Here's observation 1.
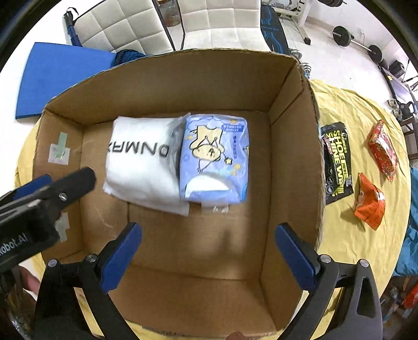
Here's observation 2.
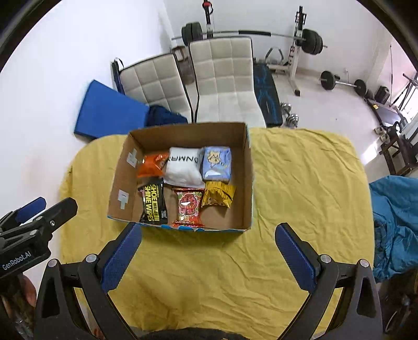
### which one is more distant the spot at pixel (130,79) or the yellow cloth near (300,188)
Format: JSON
{"result": "spot at pixel (130,79)"}

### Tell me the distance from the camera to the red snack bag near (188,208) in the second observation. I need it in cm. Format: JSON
{"result_cm": 39.1}

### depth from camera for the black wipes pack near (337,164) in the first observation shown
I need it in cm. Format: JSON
{"result_cm": 17.8}

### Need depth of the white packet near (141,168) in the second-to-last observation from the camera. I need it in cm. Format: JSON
{"result_cm": 16.0}

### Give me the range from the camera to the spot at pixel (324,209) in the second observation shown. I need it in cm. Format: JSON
{"result_cm": 36.1}

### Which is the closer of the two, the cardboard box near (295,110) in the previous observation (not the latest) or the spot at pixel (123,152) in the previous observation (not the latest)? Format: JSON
{"result": "cardboard box near (295,110) in the previous observation (not the latest)"}

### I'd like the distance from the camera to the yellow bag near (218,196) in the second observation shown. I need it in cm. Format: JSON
{"result_cm": 37.5}

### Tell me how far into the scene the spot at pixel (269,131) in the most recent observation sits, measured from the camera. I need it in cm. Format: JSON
{"result_cm": 47.7}

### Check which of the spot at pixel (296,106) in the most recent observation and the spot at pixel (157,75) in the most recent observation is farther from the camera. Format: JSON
{"result": "spot at pixel (296,106) in the most recent observation"}

